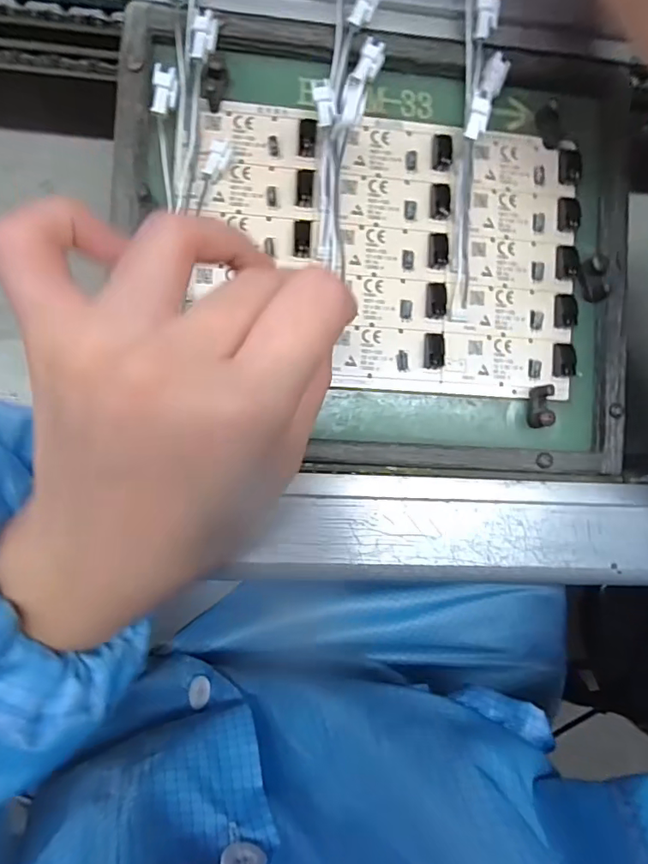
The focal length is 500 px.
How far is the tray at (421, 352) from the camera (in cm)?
23.2
